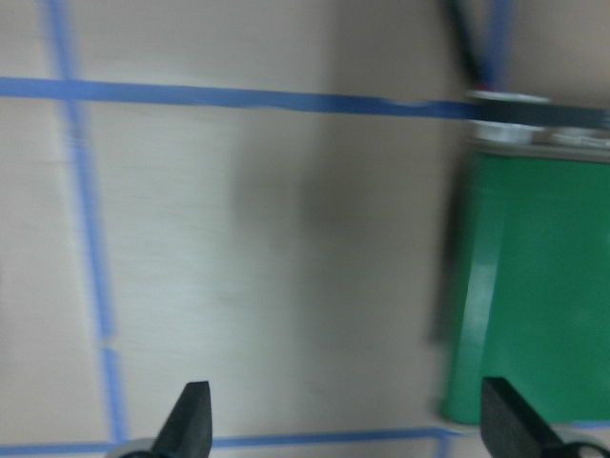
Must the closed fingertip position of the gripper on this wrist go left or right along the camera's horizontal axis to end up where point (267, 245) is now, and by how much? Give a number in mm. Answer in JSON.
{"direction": "left", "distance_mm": 38}

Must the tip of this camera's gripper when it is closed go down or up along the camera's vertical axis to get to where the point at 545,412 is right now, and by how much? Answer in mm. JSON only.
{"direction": "down", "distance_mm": 45}

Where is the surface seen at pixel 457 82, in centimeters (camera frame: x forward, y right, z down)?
(26.0, 8.8, -8.7)

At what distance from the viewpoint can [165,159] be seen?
0.835 feet

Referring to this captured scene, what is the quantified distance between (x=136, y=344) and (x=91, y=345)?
0.091 ft

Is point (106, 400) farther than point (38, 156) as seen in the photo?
Yes

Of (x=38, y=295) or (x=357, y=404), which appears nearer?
(x=38, y=295)

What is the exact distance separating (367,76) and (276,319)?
163mm

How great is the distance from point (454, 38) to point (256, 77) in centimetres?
11.5

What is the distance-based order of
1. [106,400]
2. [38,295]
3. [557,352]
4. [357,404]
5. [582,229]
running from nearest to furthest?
[582,229]
[557,352]
[38,295]
[106,400]
[357,404]

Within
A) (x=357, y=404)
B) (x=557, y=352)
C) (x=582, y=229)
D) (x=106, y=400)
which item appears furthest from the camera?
(x=357, y=404)

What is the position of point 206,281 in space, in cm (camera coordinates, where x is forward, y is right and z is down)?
(28.1, -6.4, 3.2)

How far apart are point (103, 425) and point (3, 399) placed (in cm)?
6.5

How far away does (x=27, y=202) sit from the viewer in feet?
0.828

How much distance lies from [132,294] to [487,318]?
20.9 centimetres

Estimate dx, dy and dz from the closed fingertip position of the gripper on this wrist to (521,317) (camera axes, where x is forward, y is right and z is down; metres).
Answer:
(0.068, 0.098, -0.013)

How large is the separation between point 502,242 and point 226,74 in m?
0.170

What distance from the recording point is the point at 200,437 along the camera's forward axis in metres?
0.132

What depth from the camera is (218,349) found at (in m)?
0.297

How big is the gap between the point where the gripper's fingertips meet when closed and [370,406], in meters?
0.185

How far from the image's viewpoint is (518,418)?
0.386ft

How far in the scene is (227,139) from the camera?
0.255 m

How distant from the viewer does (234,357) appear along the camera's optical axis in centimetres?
30.1

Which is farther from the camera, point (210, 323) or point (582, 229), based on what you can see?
point (210, 323)

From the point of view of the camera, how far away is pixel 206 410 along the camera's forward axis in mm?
141

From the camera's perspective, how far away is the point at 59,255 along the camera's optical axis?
26.4 cm

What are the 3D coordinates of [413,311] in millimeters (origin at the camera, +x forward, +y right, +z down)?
(305, 73, 56)
